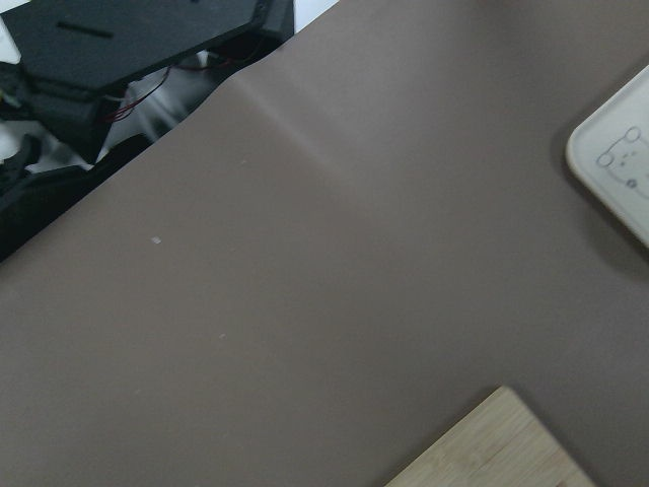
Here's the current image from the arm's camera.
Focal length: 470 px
The estimated depth of point x=588, y=98 from the camera is 46.7 centimeters.
The picture puts point x=77, y=41 at a depth of 42.1 centimeters.
The range from the camera to point x=84, y=132 is 43.4 centimeters.
